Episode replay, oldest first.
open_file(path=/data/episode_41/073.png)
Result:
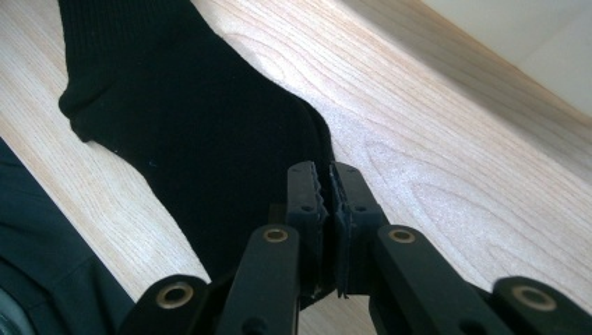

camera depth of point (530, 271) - 125 millimetres.
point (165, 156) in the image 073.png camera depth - 149 millimetres.
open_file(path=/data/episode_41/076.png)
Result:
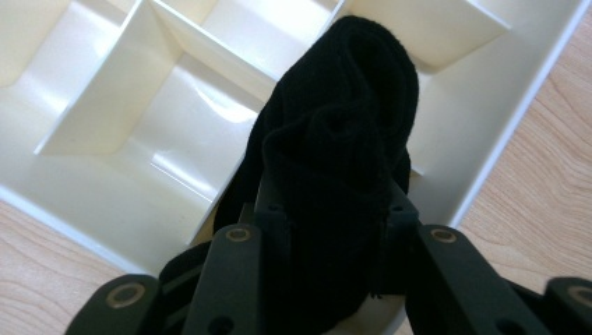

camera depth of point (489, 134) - 87 millimetres.
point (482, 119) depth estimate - 95 millimetres.
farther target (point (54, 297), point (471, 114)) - Point (54, 297).
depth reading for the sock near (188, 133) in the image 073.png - 148 millimetres.
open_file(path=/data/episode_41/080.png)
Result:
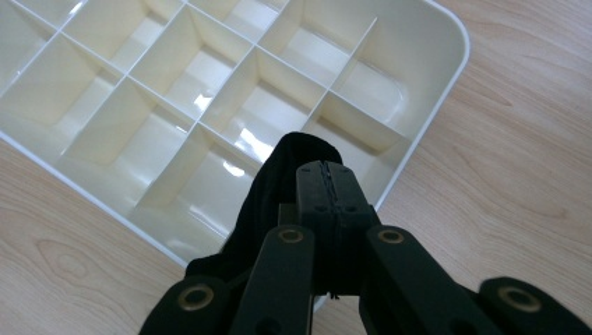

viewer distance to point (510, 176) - 237 millimetres.
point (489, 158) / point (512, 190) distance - 29 millimetres.
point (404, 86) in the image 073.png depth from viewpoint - 146 millimetres.
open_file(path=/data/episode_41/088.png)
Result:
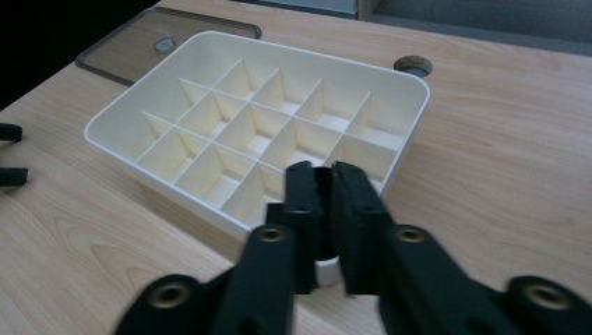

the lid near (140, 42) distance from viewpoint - 550 millimetres.
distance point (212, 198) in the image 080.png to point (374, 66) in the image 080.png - 166 millimetres.
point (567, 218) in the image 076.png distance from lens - 166 millimetres.
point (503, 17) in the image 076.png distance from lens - 125 millimetres.
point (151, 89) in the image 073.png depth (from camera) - 161 millimetres.
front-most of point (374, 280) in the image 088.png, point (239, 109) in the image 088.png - Point (374, 280) in the image 088.png.
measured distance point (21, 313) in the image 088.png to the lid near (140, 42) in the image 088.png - 454 millimetres.
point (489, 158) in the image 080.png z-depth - 239 millimetres.
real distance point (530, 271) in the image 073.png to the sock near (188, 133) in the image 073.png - 163 millimetres.
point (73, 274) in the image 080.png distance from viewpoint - 220 millimetres.
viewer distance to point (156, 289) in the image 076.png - 57 millimetres.
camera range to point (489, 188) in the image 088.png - 284 millimetres.
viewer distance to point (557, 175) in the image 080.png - 237 millimetres.
